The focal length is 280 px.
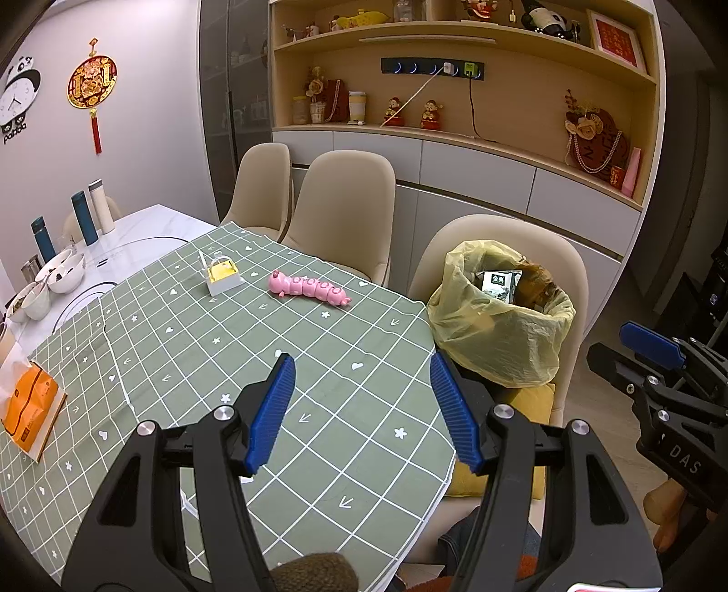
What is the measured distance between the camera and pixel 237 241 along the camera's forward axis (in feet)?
2.05

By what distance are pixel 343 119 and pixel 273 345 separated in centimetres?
135.7

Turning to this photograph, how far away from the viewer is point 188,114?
4.748ft

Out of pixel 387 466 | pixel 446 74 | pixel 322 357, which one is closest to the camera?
pixel 387 466

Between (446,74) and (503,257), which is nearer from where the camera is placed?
(503,257)

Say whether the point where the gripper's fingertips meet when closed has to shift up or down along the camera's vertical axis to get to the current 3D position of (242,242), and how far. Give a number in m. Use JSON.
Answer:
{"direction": "up", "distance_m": 0.151}

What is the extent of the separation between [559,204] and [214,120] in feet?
6.65

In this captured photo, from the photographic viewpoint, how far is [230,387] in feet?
1.05

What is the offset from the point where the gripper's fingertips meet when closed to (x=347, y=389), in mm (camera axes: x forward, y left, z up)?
(198, 17, -86)

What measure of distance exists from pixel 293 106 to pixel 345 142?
18.83 inches

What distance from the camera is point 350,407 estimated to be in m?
0.31

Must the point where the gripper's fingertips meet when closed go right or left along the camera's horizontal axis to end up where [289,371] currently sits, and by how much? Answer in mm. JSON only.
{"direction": "left", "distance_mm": 30}

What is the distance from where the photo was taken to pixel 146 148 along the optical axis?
1.31 meters

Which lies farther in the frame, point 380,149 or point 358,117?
point 358,117

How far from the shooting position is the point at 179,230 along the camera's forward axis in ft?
2.32

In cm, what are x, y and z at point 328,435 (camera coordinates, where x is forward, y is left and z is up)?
(27.9, 3.7, -16.0)

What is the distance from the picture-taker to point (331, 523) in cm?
20.0

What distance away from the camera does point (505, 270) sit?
47.9 cm

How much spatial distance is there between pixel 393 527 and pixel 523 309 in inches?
11.56

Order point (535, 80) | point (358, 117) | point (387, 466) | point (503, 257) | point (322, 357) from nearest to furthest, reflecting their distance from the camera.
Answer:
point (387, 466), point (322, 357), point (503, 257), point (535, 80), point (358, 117)

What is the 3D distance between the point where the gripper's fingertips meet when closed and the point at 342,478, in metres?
0.19

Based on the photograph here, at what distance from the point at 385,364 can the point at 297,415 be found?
0.13 meters

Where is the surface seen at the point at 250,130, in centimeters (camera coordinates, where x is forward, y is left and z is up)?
(136.4, 65.5, 95.2)

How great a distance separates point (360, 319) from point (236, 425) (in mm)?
358

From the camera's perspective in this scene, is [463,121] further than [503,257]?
Yes

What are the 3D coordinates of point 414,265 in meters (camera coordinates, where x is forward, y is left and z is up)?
(1.221, -0.234, 0.111)

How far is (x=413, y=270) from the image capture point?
1.24 m
